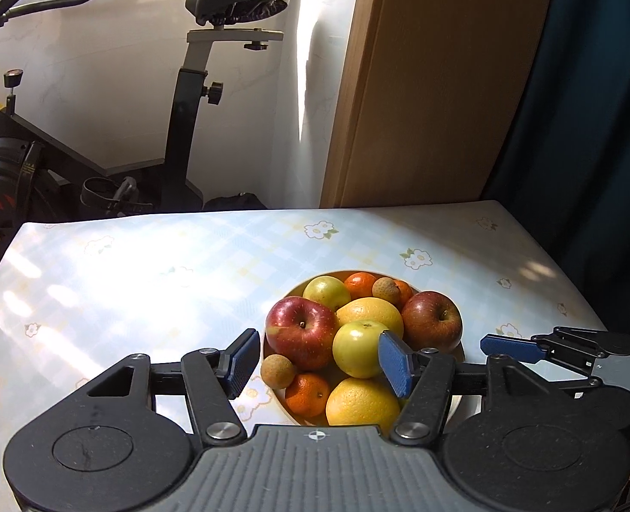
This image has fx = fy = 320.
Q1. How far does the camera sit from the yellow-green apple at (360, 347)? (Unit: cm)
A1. 22.6 centimeters

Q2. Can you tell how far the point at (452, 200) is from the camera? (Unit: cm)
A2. 58.2 centimeters

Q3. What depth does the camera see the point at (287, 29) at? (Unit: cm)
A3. 73.1 centimeters

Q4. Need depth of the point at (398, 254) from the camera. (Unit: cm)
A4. 43.0 centimeters

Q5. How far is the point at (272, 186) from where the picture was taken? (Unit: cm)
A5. 112.3 centimeters

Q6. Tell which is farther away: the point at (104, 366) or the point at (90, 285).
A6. the point at (90, 285)

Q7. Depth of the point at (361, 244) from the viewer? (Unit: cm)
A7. 43.6 centimeters

